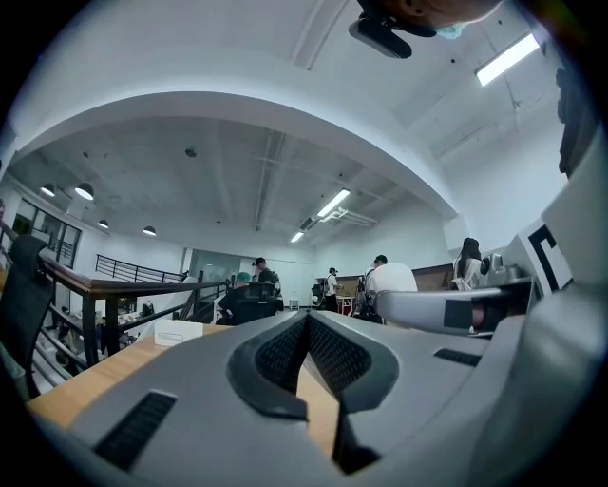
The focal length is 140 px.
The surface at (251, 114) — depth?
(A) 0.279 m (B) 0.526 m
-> B
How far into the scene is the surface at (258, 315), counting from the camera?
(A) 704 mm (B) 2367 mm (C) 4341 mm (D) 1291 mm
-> D
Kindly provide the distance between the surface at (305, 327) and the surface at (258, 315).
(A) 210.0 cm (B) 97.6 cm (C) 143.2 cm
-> C
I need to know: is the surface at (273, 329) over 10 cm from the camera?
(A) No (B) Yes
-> A
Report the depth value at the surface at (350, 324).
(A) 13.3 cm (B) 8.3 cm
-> B
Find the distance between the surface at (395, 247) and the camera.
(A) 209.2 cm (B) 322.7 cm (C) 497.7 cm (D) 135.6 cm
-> A
